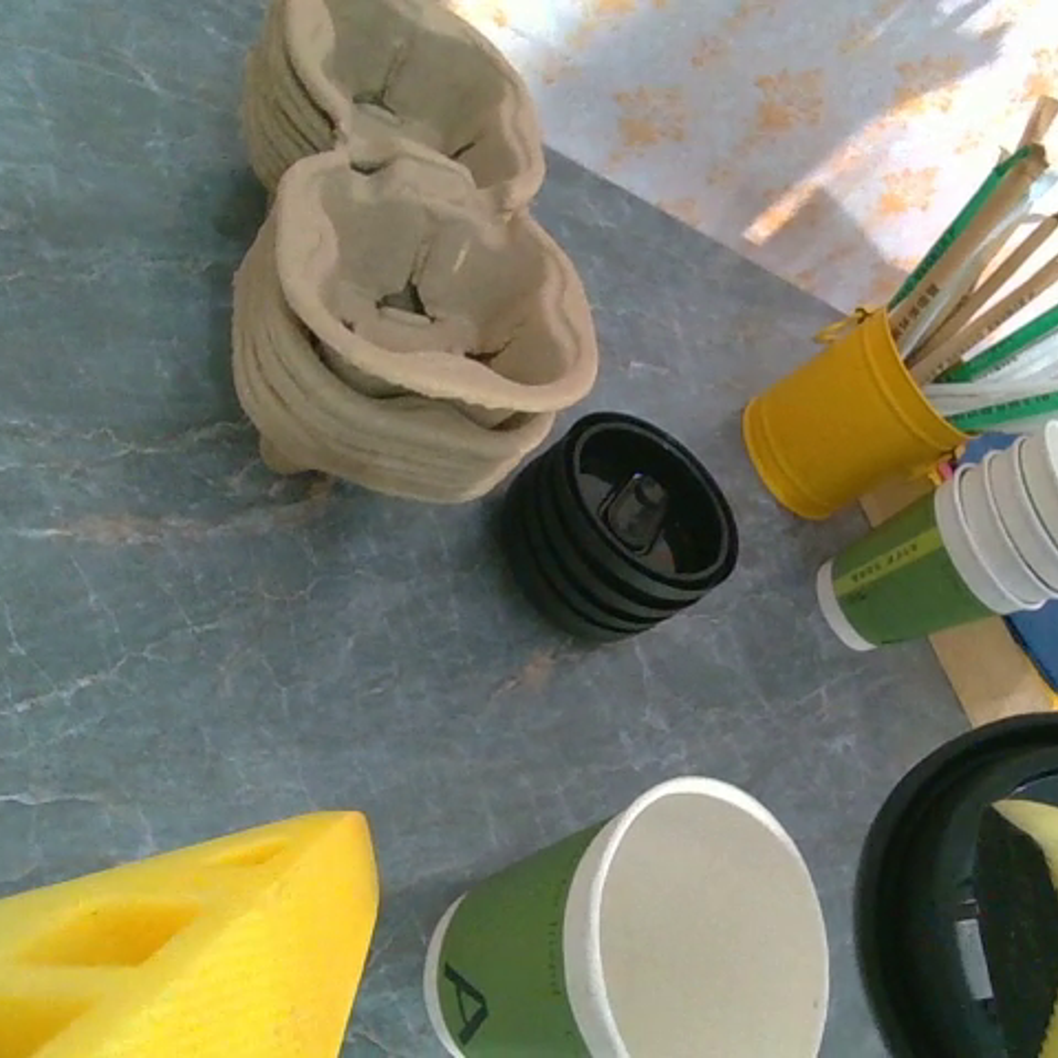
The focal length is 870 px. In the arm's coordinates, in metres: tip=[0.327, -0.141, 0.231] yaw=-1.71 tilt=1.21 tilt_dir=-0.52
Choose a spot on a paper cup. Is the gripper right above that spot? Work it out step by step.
Paper cup: at (662, 935)
Where the gripper would land: (108, 1011)
Error right in the picture ≈ 0.132 m
Error up in the picture ≈ 0.024 m
Picture right, in the arm's axes = (cos(yaw), sin(yaw)) = (cos(-1.71), sin(-1.71)) = (-0.139, -0.990)
Picture up, in the arm's axes = (-sin(yaw), cos(yaw)) = (0.990, -0.139)
Move = error right × picture right + error up × picture up = 0.132 × (-0.139, -0.990) + 0.024 × (0.990, -0.139) = (0.005, -0.134) m
Target = tip + move = (0.327, -0.141) + (0.005, -0.134) = (0.332, -0.275) m
Length of the move = √(0.005² + (-0.134)²) = 0.134 m
Lined up (within 0.02 m)? 0.134 ≥ 0.02, so no
